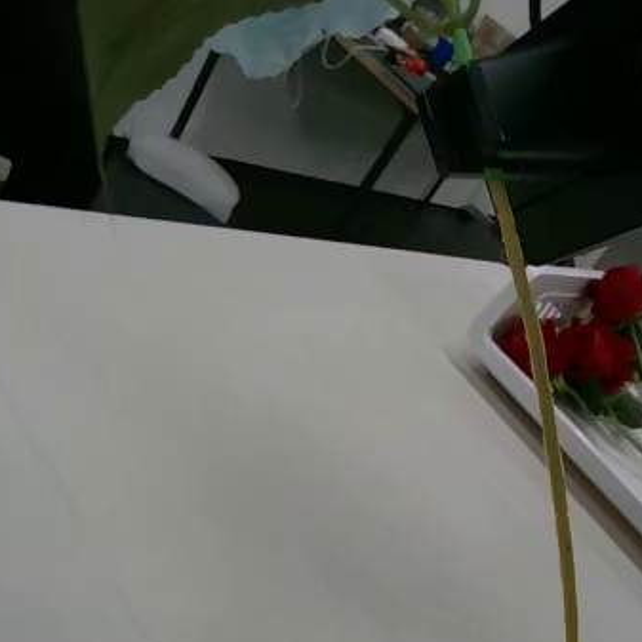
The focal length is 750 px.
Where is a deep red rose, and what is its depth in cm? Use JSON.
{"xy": [618, 294], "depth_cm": 86.1}
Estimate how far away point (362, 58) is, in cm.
198.9
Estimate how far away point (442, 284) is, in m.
0.935
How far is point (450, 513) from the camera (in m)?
0.575
